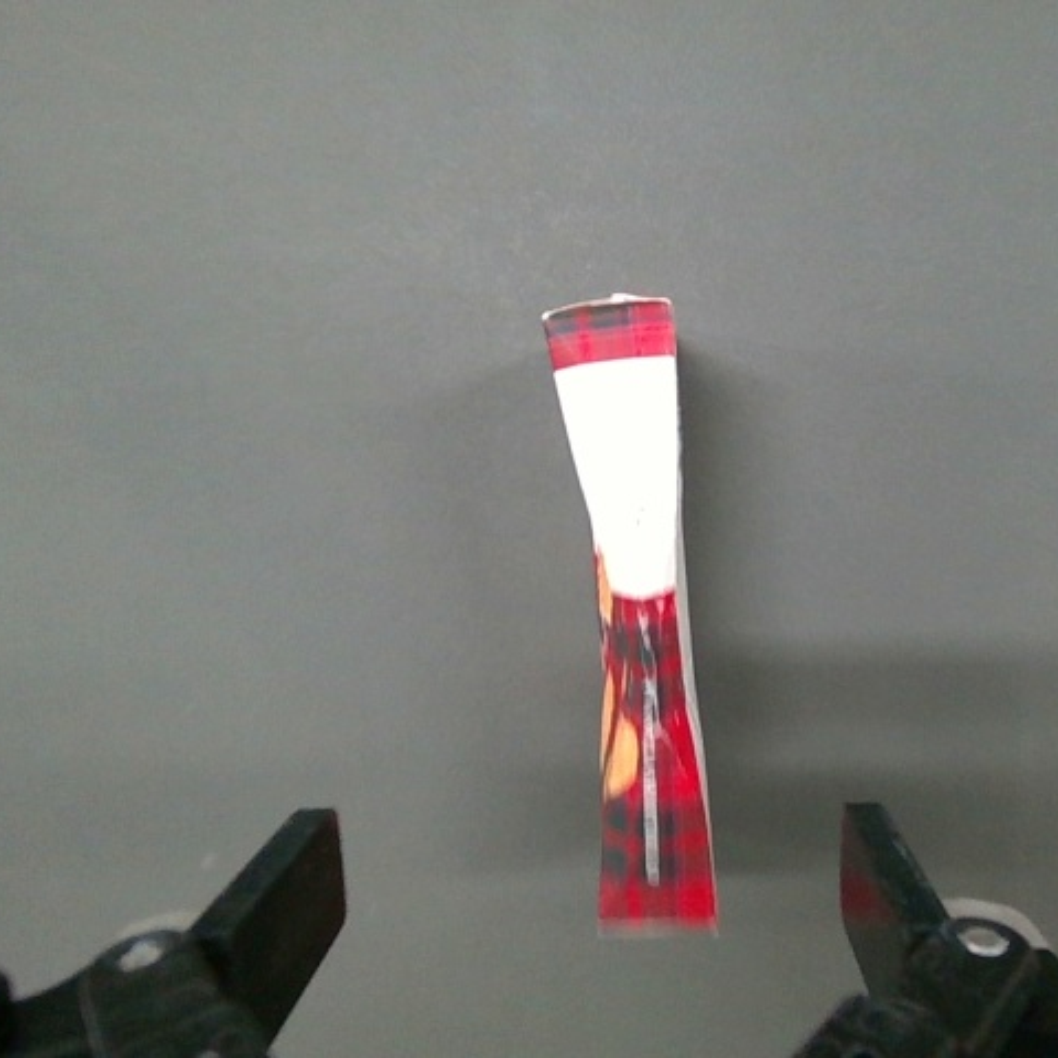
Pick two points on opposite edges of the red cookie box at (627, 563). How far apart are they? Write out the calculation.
Physical size ≈ 21.0 cm
Edges: (608, 298), (655, 927)
Apparent size = √((655 - 608)² + (927 - 298)²) = 631 px
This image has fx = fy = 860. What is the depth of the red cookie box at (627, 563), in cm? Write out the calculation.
Distance from the camera = focal length · physical size / apparent size = 860 · 21.0 / 631 = 28.6 cm
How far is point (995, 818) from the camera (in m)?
0.384
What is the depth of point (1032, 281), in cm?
35.2
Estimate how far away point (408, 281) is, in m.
0.364
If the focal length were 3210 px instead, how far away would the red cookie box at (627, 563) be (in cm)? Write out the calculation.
Distance from the camera = focal length · physical size / apparent size = 3210 · 21.0 / 631 = 106.8 cm
